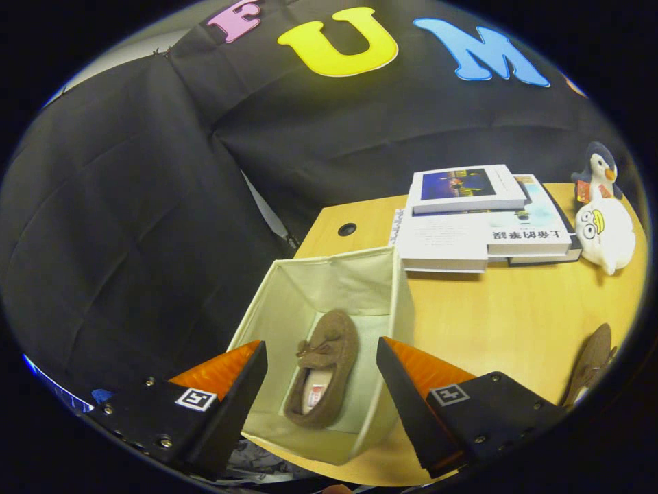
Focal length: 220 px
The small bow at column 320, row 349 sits 327 mm from the camera.
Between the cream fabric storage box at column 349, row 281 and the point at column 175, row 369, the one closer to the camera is the cream fabric storage box at column 349, row 281.
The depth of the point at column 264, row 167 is 824 mm.
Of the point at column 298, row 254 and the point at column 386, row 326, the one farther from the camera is the point at column 298, row 254.
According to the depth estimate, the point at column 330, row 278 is 325 mm from the camera.
